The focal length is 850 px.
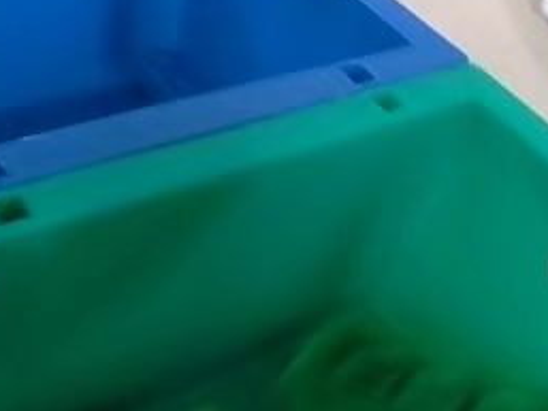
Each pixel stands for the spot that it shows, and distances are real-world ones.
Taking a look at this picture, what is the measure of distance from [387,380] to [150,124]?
0.084 meters

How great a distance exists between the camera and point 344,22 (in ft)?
0.717

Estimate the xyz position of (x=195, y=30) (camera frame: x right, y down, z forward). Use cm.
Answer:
(-2.5, -5.5, 26.3)

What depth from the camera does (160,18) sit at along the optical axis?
10.42 inches

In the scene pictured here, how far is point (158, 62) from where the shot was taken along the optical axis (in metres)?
0.271

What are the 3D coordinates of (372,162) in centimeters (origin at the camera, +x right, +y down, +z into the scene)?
(2.0, -0.9, 17.8)

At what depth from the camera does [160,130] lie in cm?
15.6

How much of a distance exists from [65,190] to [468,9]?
29.8 centimetres

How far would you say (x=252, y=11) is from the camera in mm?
243

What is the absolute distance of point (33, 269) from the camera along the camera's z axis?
0.455ft

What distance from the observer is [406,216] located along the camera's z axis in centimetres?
20.2

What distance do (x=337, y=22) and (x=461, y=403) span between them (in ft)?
0.328

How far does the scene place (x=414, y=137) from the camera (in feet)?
0.596

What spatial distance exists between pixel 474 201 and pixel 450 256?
15 mm

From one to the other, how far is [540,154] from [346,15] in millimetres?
62

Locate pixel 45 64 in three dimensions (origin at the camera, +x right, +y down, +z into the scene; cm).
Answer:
(-6.9, -4.2, 25.0)

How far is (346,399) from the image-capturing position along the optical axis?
193 mm
